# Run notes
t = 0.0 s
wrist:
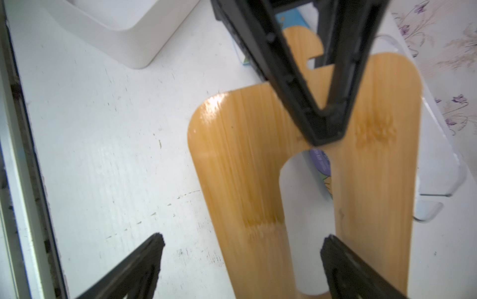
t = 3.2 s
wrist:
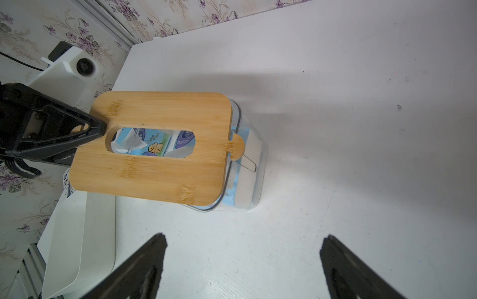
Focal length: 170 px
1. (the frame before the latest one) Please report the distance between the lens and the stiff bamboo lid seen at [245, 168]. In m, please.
Roughly 0.087 metres from the viewpoint.
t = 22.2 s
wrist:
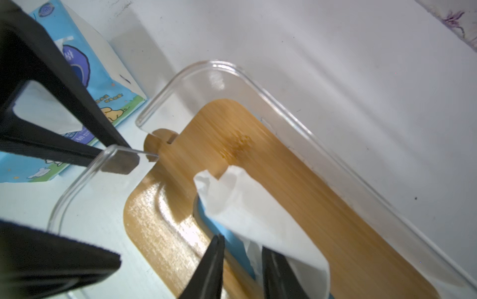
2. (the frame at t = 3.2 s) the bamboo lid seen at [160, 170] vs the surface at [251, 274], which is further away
The surface at [251, 274], by depth.
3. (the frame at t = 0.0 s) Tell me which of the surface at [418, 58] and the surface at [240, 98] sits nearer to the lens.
The surface at [240, 98] is nearer the lens.
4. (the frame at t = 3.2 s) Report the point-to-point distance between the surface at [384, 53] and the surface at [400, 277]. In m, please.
~0.263 metres
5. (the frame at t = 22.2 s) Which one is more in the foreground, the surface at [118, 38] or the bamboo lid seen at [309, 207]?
The bamboo lid seen at [309, 207], it seems.
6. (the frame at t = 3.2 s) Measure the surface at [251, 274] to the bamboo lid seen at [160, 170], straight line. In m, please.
approx 0.180 metres
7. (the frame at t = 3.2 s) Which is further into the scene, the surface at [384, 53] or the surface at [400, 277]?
It's the surface at [384, 53].
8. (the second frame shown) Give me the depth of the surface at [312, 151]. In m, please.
Somewhere near 0.241 metres.
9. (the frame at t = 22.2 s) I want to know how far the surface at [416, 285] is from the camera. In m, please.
About 0.086 metres.
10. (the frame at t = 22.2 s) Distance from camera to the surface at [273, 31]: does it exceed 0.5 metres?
No
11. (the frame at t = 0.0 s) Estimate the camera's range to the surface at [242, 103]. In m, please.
Looks like 0.081 metres.
